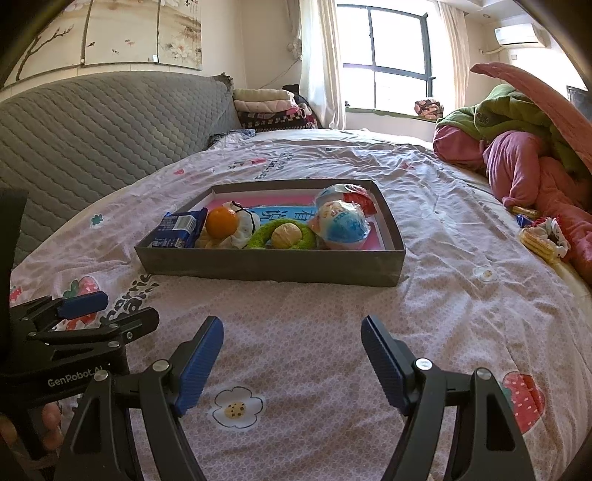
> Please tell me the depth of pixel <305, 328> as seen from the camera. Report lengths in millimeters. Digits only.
161
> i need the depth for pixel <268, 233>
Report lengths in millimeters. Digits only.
249
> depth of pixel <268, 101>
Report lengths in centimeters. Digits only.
156.2
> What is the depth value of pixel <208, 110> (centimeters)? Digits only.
118.5
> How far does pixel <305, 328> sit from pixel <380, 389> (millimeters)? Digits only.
70
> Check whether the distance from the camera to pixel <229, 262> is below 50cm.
Yes
